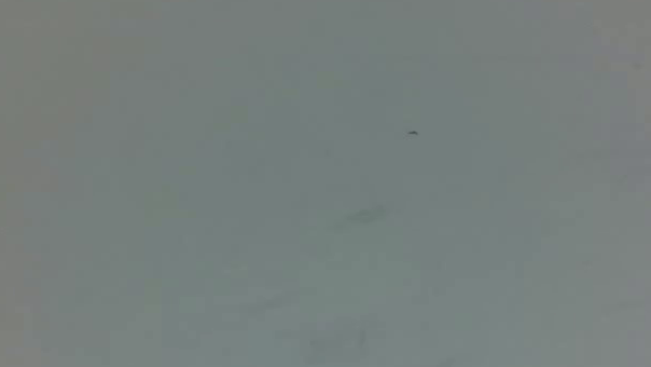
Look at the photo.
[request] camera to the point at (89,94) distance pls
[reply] Looks like 42.7 centimetres.
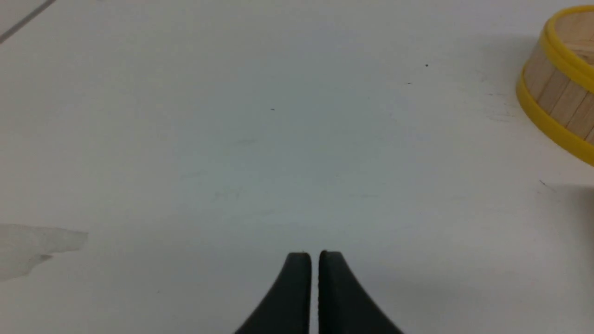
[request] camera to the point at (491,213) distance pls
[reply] Looks like 29.6 centimetres.
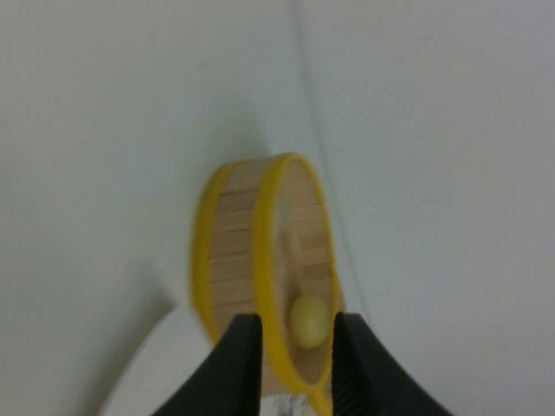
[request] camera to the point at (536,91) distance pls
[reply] Looks like 72.0 centimetres.
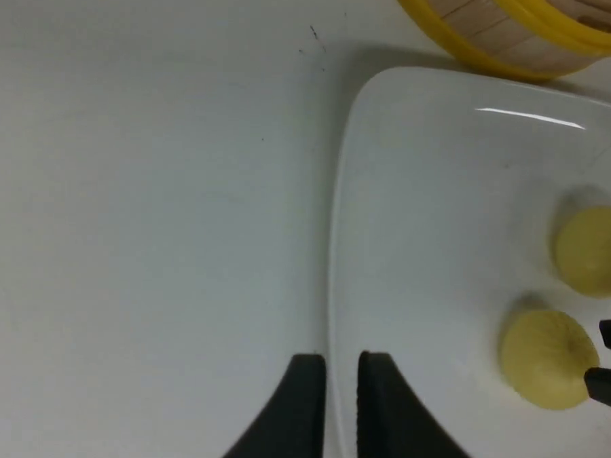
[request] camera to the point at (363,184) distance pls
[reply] Looks like 31.7 centimetres.
